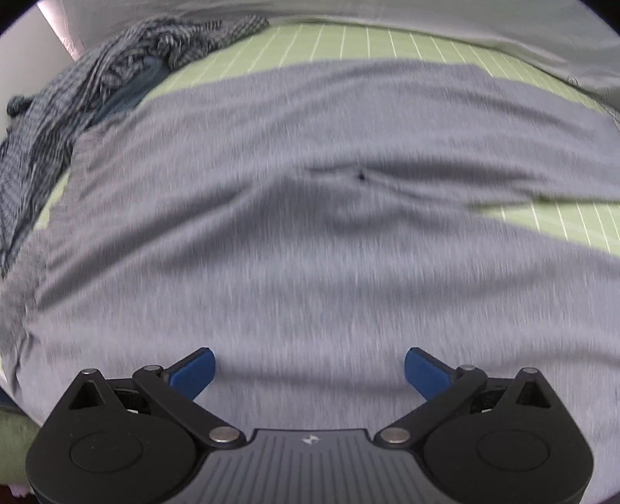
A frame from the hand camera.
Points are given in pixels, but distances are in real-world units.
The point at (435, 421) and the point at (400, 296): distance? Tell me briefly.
They're about 4.2 in apart.
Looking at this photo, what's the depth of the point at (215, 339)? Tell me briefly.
Maybe 6.2 in.
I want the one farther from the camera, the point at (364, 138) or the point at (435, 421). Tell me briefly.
I think the point at (364, 138).
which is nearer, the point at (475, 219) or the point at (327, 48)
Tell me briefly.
Pretty sure it's the point at (475, 219).
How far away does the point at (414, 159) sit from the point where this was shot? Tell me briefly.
Maybe 7.7 in.
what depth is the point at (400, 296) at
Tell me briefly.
6.3 in or so.
